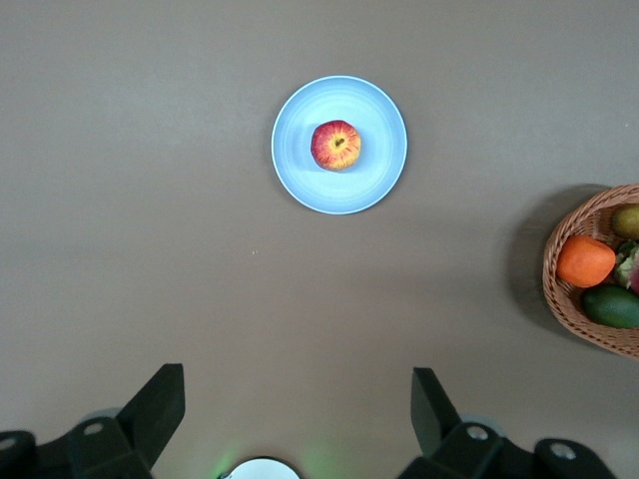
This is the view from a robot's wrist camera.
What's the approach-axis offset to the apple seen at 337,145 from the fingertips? 383 mm.
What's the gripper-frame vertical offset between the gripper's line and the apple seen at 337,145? 165 mm up.
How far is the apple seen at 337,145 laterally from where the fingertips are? 31 mm to the right.
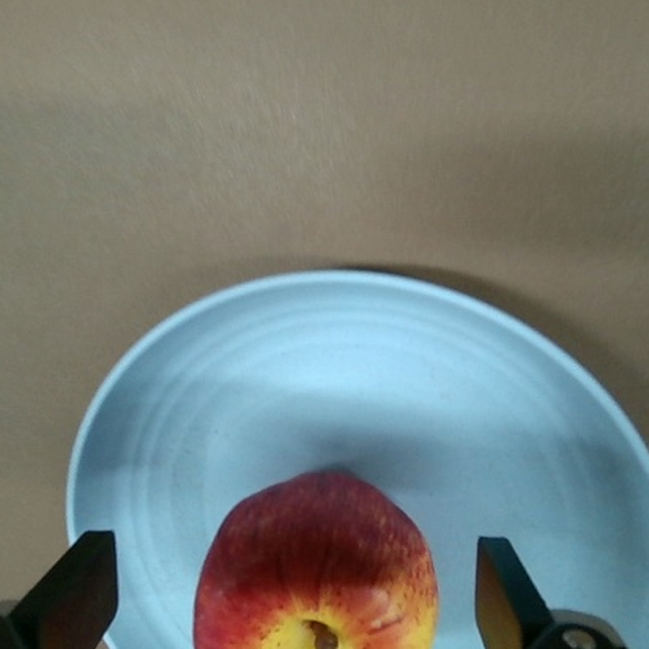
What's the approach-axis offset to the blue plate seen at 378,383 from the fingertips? 37 mm.
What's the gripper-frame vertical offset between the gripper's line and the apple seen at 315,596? 2 mm down.
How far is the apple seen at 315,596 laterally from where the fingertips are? 5 mm to the right.
